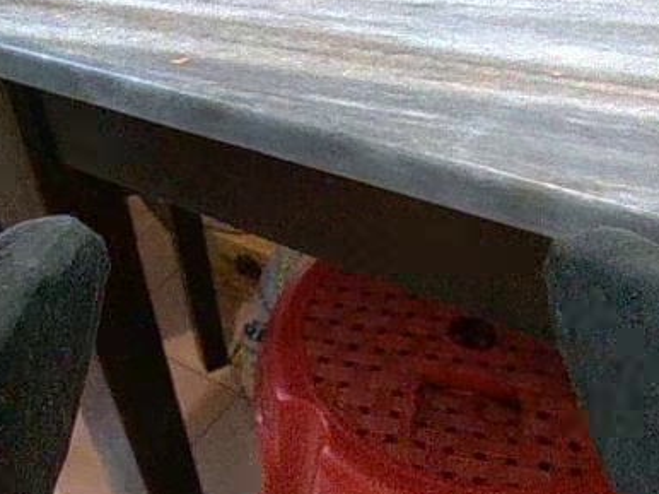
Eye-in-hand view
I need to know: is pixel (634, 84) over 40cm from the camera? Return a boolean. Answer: False
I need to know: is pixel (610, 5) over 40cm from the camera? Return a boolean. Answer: False
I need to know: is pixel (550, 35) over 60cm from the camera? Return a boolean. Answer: False
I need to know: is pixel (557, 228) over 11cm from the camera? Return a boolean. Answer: True
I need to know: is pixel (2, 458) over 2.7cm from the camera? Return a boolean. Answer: True
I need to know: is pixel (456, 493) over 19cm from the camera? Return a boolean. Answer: True
